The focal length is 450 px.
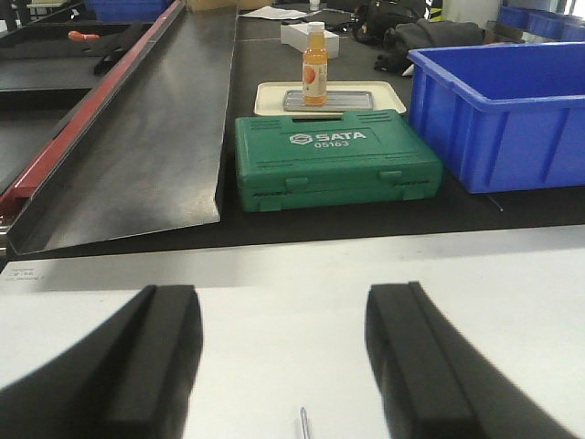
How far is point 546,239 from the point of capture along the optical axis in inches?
29.06

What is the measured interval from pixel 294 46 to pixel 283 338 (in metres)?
1.387

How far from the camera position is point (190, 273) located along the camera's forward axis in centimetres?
68.6

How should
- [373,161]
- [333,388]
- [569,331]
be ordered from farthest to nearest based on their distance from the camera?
[373,161] → [569,331] → [333,388]

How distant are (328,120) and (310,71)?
134mm

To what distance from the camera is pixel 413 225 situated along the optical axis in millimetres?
762

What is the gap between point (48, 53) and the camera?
7.155ft

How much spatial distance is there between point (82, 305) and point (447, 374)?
0.643m

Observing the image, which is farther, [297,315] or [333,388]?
[297,315]

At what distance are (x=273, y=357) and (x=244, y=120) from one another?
0.502 metres

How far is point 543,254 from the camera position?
0.706m

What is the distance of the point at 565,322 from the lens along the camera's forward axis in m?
0.589

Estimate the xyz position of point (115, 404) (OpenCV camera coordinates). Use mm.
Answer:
(-29, 35, 78)

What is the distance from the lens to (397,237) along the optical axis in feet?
2.472

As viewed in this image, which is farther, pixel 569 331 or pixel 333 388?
pixel 569 331

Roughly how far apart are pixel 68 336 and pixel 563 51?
109.6 centimetres

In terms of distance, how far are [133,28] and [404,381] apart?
2435 mm

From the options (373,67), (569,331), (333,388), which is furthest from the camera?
(373,67)

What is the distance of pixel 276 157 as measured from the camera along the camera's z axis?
76.7cm

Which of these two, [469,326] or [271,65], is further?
[271,65]

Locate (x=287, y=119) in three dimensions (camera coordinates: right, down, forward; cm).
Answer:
(0.8, -16.2, 90.9)

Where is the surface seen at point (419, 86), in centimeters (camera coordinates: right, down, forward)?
(28.3, -23.7, 94.7)

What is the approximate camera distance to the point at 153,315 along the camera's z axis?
0.340 feet
